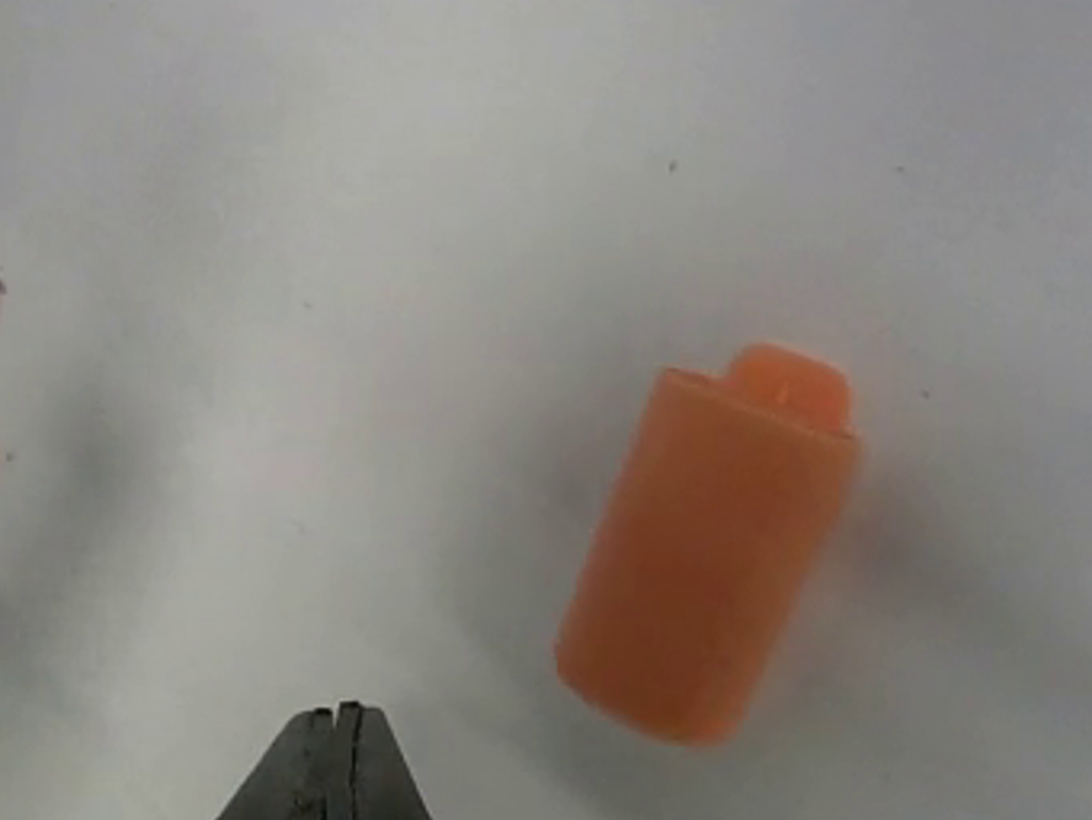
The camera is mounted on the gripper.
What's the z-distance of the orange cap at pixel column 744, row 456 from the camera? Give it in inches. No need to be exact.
Roughly 5 in from the viewpoint.
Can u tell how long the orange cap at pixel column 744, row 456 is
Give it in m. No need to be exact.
0.05 m.
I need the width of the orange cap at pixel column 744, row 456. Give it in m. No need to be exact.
Approximately 0.02 m.
